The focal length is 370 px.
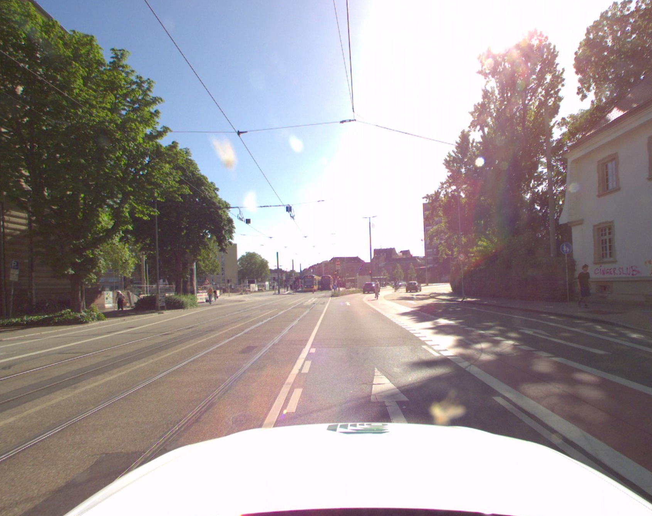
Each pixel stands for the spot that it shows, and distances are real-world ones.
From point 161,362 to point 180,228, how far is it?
24775 mm

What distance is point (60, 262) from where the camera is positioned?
18.8 metres

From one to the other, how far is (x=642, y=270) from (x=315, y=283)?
6151 cm

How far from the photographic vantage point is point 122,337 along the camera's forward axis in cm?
1301

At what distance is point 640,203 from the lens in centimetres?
1518

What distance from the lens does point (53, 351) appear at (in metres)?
10.6

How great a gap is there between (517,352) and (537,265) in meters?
16.7

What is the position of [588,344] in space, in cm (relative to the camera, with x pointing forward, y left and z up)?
(800, -601, -196)

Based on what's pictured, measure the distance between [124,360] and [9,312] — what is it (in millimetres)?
18827

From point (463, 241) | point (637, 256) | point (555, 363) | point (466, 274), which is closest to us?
point (555, 363)

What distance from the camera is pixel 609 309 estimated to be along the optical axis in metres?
14.8

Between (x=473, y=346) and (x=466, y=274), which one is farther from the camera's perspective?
(x=466, y=274)

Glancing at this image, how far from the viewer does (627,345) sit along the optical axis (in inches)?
305

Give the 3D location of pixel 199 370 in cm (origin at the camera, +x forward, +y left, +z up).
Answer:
(711, 235, -209)

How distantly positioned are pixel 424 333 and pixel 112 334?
11453mm

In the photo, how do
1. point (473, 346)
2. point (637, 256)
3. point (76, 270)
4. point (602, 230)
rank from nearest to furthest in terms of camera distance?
1. point (473, 346)
2. point (637, 256)
3. point (602, 230)
4. point (76, 270)

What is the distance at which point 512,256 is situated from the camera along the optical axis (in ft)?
81.4

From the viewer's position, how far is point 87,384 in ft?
21.0

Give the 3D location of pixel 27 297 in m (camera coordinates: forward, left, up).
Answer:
(22.80, 17.08, -2.34)

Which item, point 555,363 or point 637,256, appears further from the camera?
point 637,256

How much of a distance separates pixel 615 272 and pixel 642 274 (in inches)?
62.4

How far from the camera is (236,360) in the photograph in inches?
310

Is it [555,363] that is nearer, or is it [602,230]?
[555,363]
